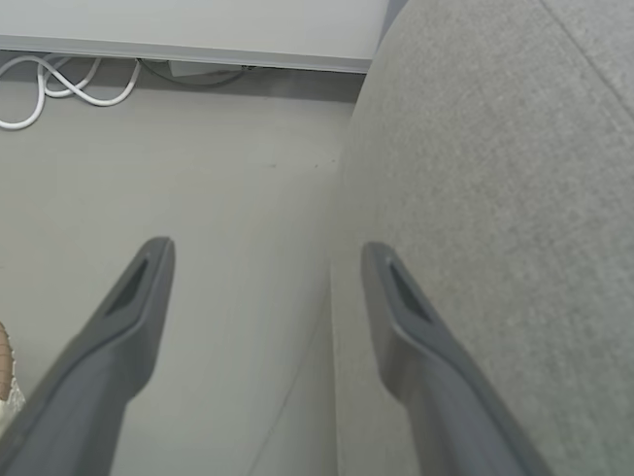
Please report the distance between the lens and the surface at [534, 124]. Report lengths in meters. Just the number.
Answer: 0.150
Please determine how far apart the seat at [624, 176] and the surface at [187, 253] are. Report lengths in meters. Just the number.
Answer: 0.420
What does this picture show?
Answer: It shows a gripper's two grey fingers over a pale floor, beside a large piece of grey, fabric-covered furniture.
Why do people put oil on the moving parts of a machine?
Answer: Oil reduces friction, so the parts move smoothly and wear out more slowly.
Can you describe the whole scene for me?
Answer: Two grey gripper fingers reach in from the bottom over a plain, light grey floor. A big rounded shape covered in grey fabric fills the right side, and a white panel runs across the top with a looped white cable beneath it at the left. Part of something tan and whitish peeks in at the left edge.
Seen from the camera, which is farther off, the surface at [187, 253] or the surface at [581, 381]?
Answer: surface at [187, 253]
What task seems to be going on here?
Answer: Unclear; the open gripper holds nothing.
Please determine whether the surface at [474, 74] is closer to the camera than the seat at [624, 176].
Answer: no
